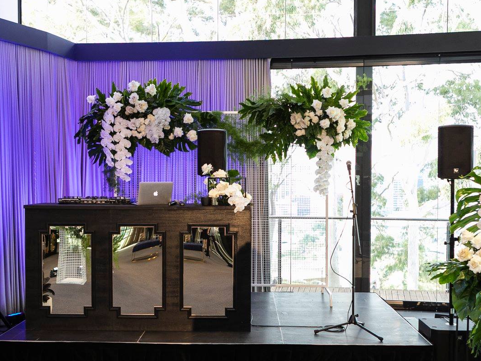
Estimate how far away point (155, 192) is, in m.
4.801
